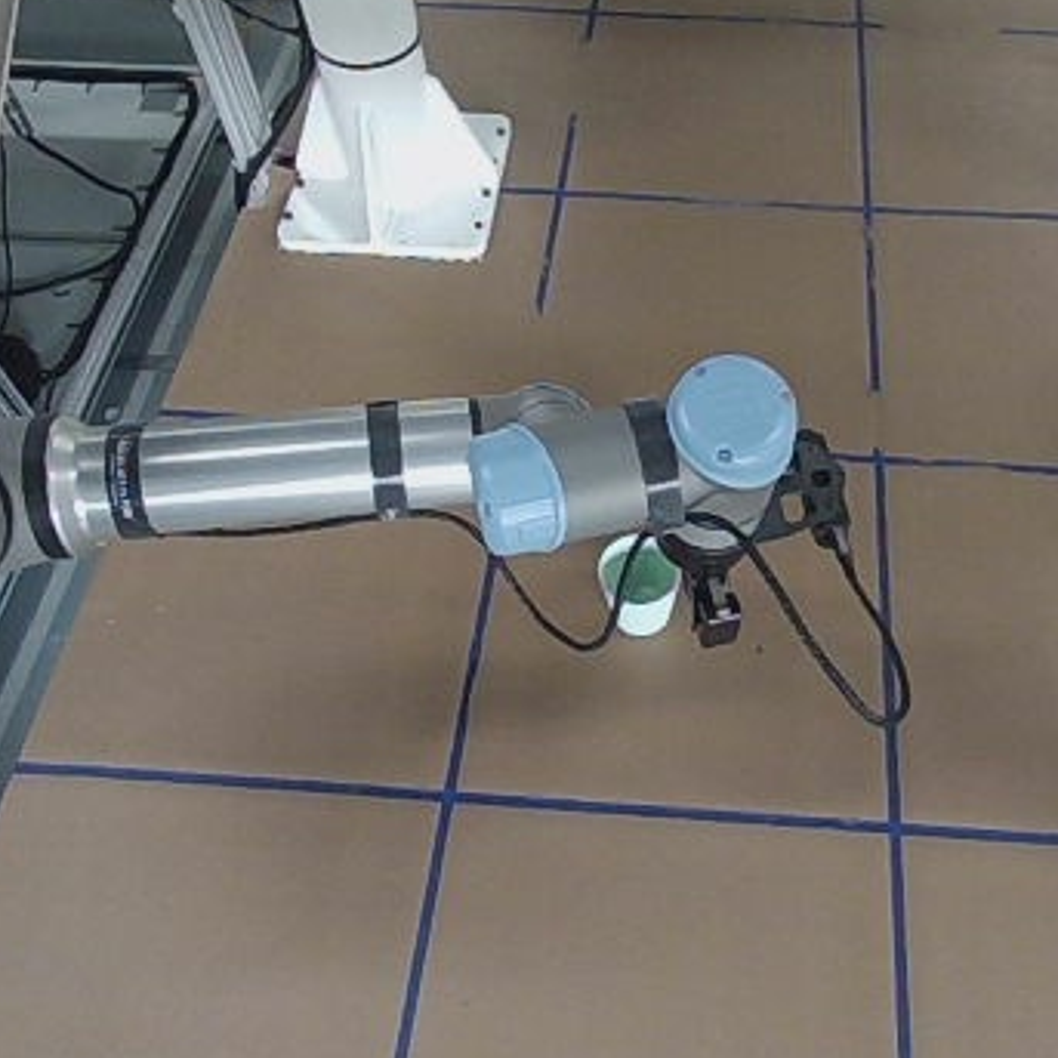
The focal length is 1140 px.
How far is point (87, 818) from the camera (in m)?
1.012
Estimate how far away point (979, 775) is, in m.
1.034
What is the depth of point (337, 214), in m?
1.437
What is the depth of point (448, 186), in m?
1.440
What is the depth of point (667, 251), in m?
1.421
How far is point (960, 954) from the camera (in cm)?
94.8
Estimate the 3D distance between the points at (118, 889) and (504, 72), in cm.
116.4
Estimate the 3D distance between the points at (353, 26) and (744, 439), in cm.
83.8
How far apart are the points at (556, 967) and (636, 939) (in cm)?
6.9
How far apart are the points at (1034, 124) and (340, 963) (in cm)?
133.8
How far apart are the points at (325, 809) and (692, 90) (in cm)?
109.3
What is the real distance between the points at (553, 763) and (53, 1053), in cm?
45.3
